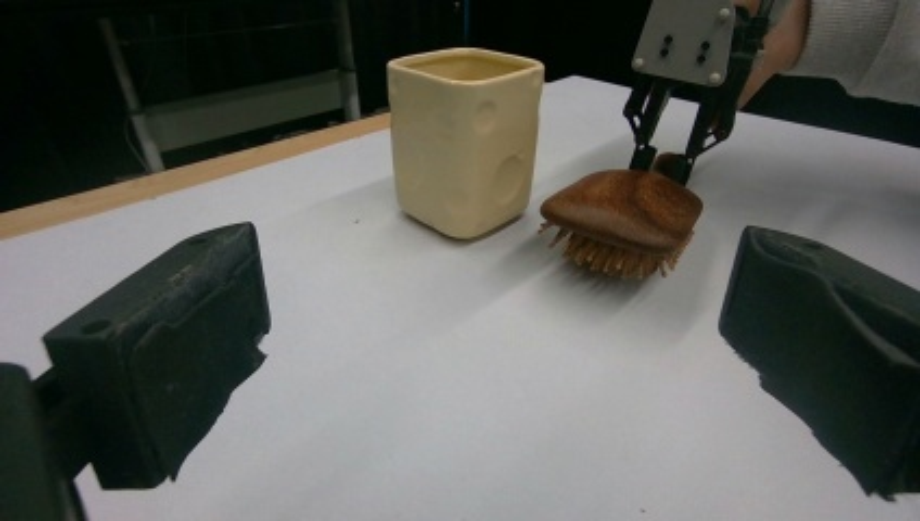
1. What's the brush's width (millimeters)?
85 mm.
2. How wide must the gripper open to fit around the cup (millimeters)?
97 mm.
